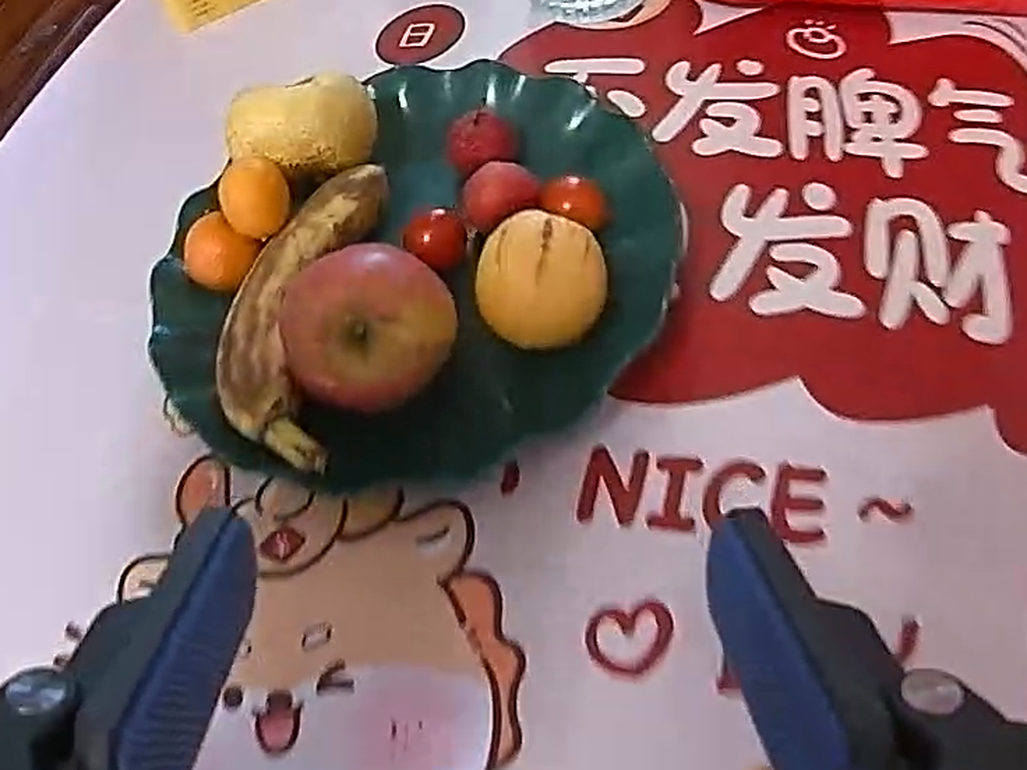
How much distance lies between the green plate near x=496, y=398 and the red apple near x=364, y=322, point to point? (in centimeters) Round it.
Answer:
Approximately 6 cm
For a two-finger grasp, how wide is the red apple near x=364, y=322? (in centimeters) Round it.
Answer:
Approximately 7 cm
